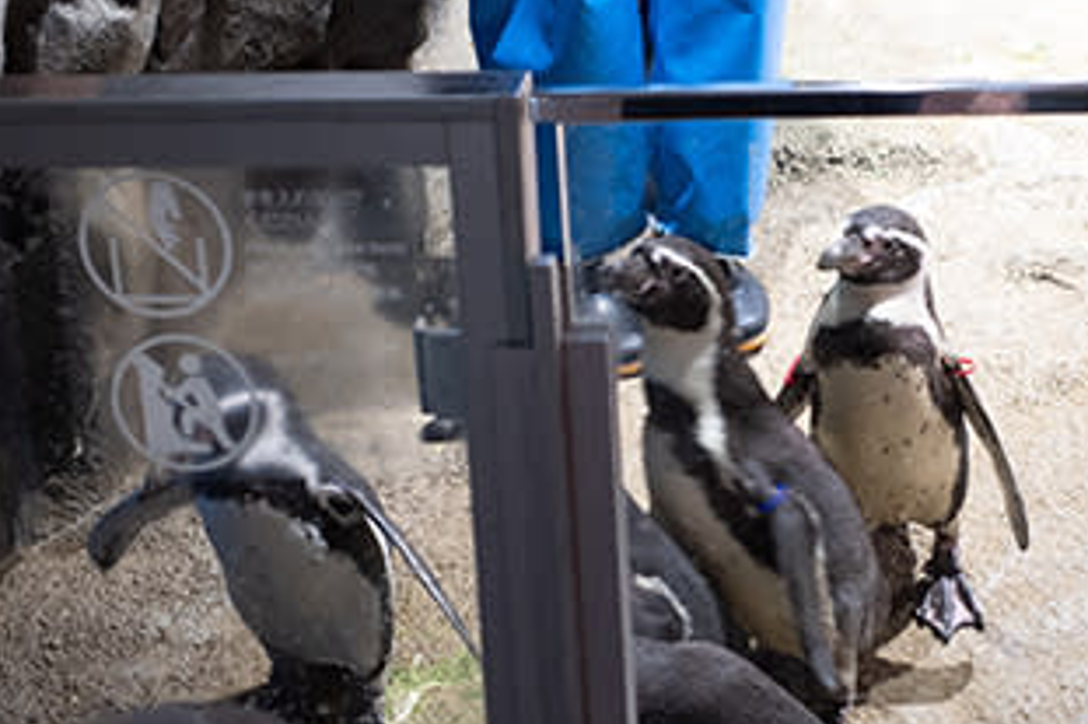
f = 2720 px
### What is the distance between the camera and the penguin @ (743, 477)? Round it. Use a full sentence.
In this image, the depth of the penguin @ (743, 477) is roughly 91 in.

